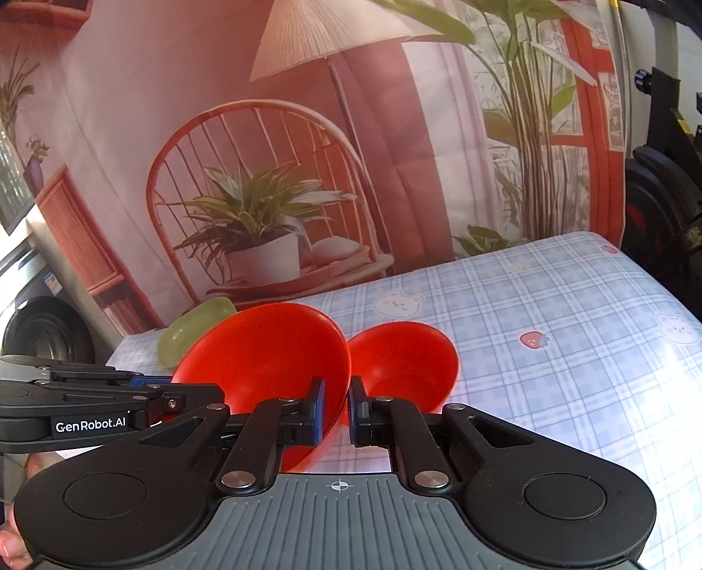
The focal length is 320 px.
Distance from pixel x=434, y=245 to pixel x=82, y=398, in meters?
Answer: approximately 0.559 m
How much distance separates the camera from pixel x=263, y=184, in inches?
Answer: approximately 19.8 in
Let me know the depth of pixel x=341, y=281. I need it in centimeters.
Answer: approximately 61.4 cm
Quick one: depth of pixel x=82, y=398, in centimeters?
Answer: approximately 10.6 cm
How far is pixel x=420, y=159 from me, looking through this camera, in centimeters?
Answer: approximately 46.7 cm
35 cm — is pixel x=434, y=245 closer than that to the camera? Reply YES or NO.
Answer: NO
